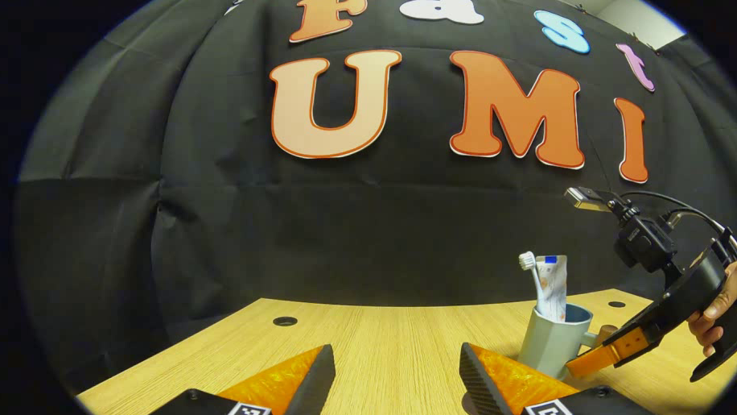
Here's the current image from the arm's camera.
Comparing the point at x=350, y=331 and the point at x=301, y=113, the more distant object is the point at x=301, y=113.
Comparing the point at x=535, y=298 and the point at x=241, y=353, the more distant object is the point at x=535, y=298.
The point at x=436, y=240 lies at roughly 57.8 cm from the camera.
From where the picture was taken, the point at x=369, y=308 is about 58.6 cm away.
